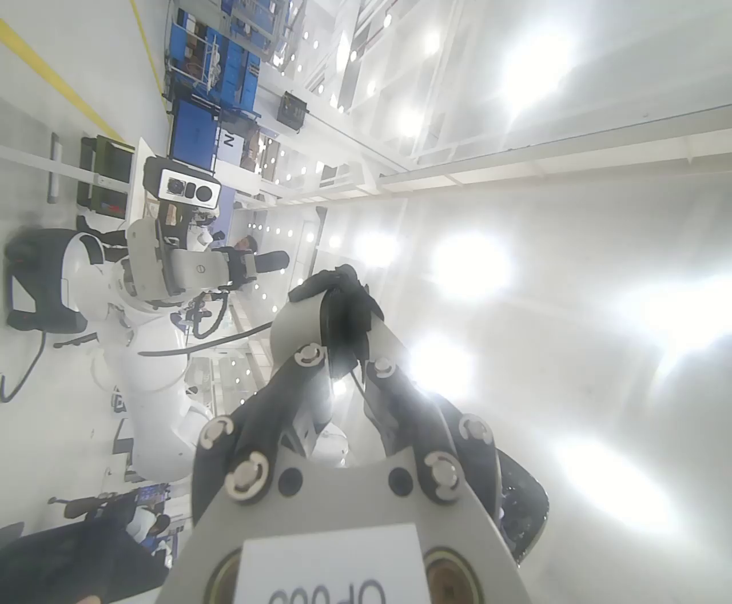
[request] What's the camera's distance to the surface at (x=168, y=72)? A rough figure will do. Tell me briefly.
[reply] The depth at the surface at (x=168, y=72) is 4.0 metres.
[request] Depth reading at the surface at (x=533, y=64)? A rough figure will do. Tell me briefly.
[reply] The surface at (x=533, y=64) sits 3.9 metres from the camera.
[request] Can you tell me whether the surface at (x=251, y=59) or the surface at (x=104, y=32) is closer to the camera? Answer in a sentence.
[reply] Comparing how far the surface at (x=251, y=59) and the surface at (x=104, y=32) are from the camera, the nearer is the surface at (x=104, y=32).
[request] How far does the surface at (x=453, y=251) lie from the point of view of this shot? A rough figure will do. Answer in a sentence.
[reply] The z-distance from the camera to the surface at (x=453, y=251) is 4.6 metres.
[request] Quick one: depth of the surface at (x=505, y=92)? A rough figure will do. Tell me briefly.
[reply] The surface at (x=505, y=92) sits 4.2 metres from the camera.
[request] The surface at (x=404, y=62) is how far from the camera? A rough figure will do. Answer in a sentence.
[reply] The surface at (x=404, y=62) lies at roughly 5.0 metres from the camera.
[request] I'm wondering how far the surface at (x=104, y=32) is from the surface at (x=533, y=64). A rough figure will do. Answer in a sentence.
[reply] As the crow flies, the surface at (x=533, y=64) to the surface at (x=104, y=32) is 5.3 metres.
